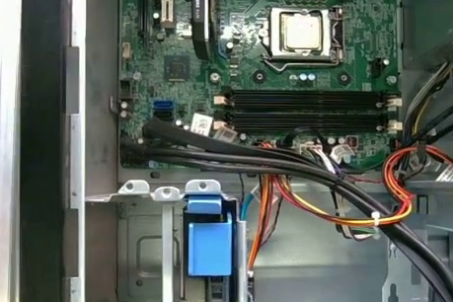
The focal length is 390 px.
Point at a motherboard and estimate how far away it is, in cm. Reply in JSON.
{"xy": [260, 37], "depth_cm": 34.3}
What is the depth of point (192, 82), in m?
0.340
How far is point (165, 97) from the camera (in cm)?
33.7
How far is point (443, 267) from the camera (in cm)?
24.1
